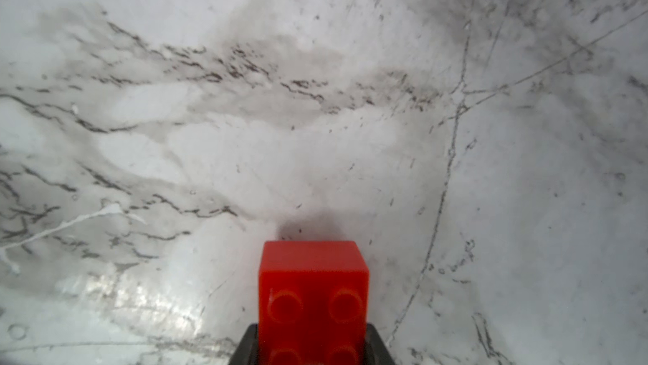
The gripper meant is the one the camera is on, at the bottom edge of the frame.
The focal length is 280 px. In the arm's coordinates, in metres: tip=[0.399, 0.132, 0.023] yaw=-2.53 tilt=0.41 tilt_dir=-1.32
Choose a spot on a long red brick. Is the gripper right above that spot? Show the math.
Long red brick: pixel (314, 274)
Going straight down, the gripper lands at: (314, 342)
Gap right in the image ≈ -0.002 m
Gap up in the image ≈ 0.028 m
Image right, in the arm's axes = (cos(yaw), sin(yaw)) = (cos(-2.53), sin(-2.53)) = (-0.819, -0.574)
Image up, in the arm's axes = (-sin(yaw), cos(yaw)) = (0.574, -0.819)
Move = gap right × image right + gap up × image up = -0.002 × (-0.819, -0.574) + 0.028 × (0.574, -0.819) = (0.018, -0.022) m
New position = tip + move = (0.399, 0.132) + (0.018, -0.022) = (0.417, 0.110) m
Distance to move = √(0.018² + (-0.022)²) = 0.028 m
Lined up (within 0.02 m)? 0.028 ≥ 0.02, so no
